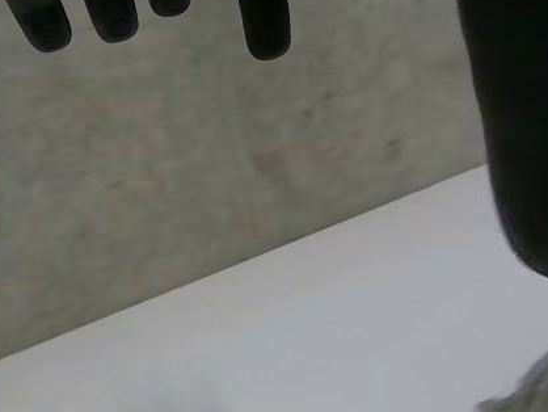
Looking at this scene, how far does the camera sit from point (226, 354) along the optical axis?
0.450 metres

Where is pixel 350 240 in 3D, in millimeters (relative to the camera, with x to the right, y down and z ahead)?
(92, 41, 624)

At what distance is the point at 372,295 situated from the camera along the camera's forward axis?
19.06 inches

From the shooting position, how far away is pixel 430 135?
73.4 cm

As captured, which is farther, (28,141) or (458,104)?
(458,104)

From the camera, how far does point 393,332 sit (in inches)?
16.46

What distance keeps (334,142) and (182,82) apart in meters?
0.215

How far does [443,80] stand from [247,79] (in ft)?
0.966

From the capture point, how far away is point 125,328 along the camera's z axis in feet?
1.836

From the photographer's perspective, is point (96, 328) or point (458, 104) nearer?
point (96, 328)

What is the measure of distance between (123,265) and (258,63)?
0.292 metres

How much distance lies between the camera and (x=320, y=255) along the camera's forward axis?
1.996ft

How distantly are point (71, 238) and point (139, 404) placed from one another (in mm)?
239

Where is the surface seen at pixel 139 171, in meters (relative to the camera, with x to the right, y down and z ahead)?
(-0.157, -0.041, 0.595)

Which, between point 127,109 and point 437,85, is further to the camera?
point 437,85

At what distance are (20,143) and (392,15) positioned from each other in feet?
1.618

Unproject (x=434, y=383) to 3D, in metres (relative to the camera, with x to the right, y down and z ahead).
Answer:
(0.106, 0.117, 0.349)

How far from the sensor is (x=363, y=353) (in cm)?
40.1

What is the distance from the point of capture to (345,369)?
0.388m

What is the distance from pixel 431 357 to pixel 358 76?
0.412m

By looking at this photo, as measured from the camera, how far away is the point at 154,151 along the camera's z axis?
23.51 inches
